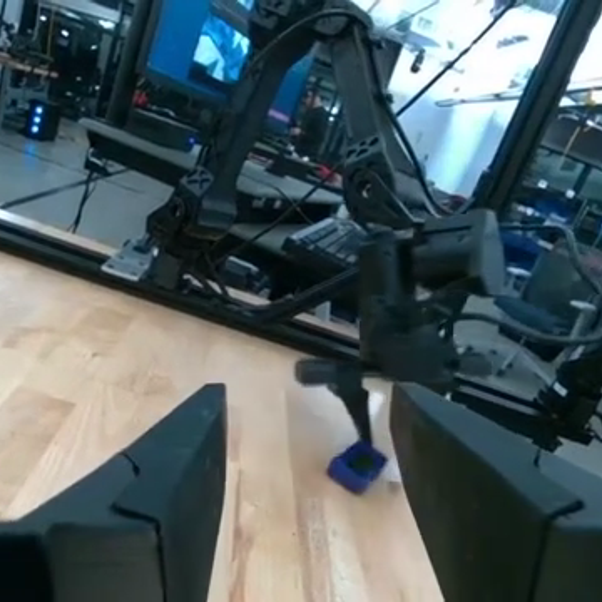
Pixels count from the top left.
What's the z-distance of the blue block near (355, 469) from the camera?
About 46.9 centimeters
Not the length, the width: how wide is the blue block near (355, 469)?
About 3.7 centimeters
